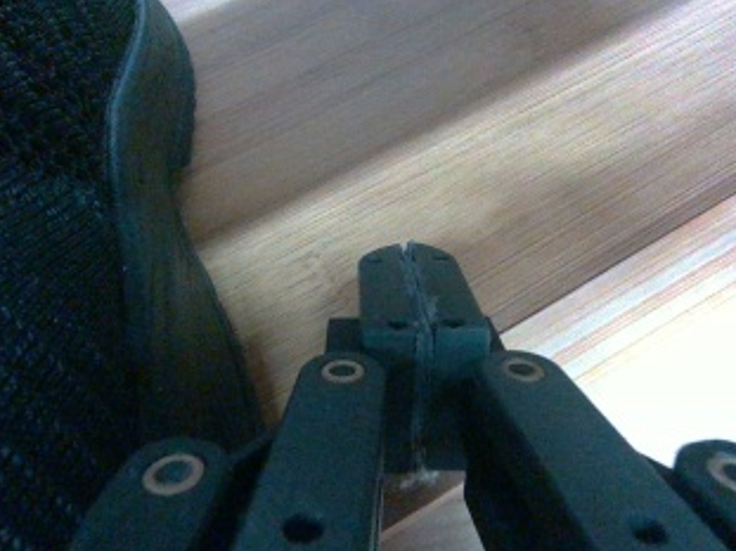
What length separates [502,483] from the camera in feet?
0.218

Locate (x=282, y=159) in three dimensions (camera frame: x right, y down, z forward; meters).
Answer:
(-0.024, -0.033, 0.144)

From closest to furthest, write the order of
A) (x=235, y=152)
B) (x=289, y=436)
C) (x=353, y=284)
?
(x=289, y=436) < (x=353, y=284) < (x=235, y=152)

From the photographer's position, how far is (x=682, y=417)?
0.335 ft

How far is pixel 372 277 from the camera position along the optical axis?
0.092m

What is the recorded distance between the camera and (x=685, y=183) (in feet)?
0.404

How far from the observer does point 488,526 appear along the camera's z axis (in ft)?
0.234

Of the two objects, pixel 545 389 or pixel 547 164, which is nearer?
pixel 545 389

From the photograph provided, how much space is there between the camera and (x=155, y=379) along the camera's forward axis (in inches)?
3.15

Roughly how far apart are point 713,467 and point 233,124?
14.0 cm

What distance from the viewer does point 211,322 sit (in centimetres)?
10.6

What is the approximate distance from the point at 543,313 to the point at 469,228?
2.7 cm

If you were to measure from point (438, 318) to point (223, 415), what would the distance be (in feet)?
0.137

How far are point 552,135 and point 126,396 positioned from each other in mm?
116

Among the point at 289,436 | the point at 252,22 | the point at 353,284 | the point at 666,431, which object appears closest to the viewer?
the point at 289,436

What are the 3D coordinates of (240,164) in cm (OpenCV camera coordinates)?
(-3.6, -3.2, 14.5)

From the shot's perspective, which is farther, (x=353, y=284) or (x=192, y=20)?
(x=192, y=20)

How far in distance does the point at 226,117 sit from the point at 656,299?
0.411 ft

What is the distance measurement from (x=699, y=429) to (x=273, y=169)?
0.116 meters

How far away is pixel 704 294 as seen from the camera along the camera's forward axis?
11.2 cm

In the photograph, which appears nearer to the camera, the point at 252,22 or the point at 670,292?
the point at 670,292

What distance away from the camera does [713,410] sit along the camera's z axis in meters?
0.102

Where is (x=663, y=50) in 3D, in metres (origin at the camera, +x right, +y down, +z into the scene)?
(0.082, -0.063, 0.144)
